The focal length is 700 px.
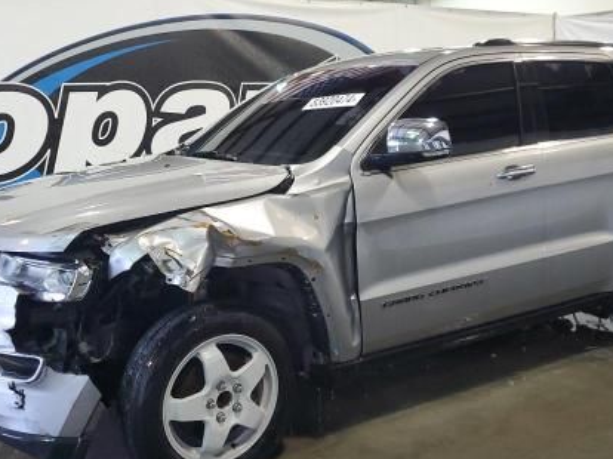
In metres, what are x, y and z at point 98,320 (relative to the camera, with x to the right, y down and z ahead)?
(-0.75, 0.33, 2.55)

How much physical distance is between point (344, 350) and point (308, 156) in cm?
85

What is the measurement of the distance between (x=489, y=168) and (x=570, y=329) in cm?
178

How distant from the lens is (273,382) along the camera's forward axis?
280 centimetres

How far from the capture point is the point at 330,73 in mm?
3710

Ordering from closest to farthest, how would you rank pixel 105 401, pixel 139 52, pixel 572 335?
pixel 105 401 → pixel 572 335 → pixel 139 52

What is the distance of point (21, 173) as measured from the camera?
19.0ft

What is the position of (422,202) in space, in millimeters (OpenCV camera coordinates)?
(505, -118, 3042)

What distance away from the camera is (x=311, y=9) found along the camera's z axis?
7.18 meters

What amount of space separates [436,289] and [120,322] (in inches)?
53.8

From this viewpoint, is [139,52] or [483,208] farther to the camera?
[139,52]

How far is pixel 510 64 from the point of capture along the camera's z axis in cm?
348

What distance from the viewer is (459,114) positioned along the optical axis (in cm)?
328

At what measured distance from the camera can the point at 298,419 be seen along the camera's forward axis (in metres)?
3.36

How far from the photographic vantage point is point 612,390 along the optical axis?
3534 mm

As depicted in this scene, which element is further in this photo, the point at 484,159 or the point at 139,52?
the point at 139,52

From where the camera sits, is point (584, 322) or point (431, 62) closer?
point (431, 62)

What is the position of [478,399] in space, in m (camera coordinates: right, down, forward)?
(0.88, 0.86, 3.53)

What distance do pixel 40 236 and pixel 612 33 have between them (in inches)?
330

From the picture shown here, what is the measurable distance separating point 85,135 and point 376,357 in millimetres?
3935

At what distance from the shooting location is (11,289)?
8.12ft

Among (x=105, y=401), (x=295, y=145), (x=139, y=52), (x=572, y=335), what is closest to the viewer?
(x=105, y=401)

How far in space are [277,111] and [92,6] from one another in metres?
3.18
